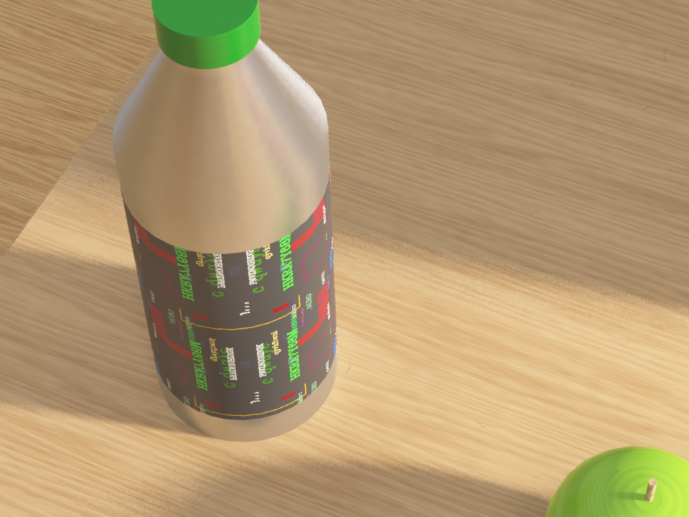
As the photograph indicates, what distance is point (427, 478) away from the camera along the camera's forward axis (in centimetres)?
59.4

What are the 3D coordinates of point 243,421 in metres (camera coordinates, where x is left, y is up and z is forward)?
(0.035, -0.057, 0.594)

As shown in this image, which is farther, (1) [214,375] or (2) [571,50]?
(2) [571,50]

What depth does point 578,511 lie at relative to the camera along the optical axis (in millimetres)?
530

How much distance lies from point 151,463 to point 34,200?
101.0cm

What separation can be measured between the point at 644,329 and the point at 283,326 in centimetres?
15.2

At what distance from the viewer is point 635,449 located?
0.54 meters

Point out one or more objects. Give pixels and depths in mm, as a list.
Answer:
- bottle [230, 223]: 504 mm

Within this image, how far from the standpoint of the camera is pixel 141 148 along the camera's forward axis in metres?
0.50

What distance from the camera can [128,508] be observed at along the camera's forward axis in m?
0.59

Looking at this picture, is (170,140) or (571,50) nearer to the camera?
(170,140)

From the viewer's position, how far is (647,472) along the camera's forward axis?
0.53m

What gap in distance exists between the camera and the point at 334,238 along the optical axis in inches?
25.95

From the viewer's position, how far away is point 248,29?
47.4cm

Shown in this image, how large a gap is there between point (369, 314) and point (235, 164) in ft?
0.51

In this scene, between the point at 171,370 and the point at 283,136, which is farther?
the point at 171,370

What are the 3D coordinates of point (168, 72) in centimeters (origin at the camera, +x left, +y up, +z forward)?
(5.1, 5.4, 48.9)

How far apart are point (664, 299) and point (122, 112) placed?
232mm
